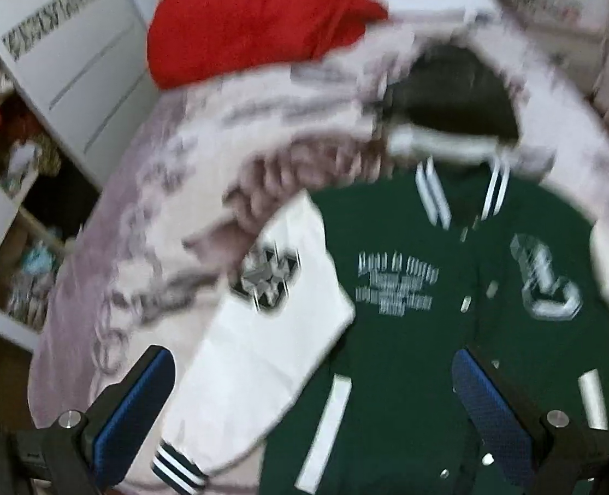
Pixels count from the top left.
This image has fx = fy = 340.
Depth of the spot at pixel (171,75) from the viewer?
Approx. 1089 millimeters.

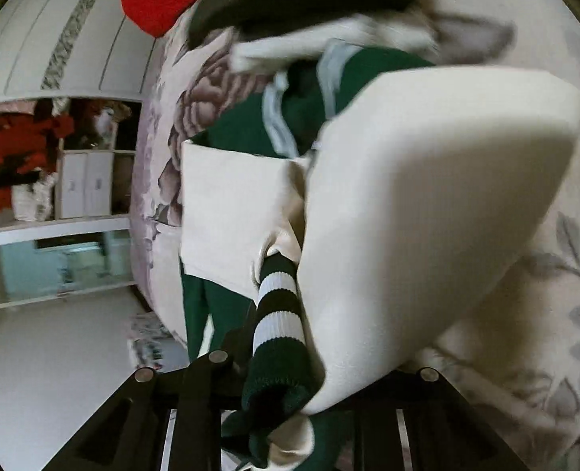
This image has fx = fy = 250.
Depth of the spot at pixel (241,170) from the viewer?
Approx. 353 millimeters.

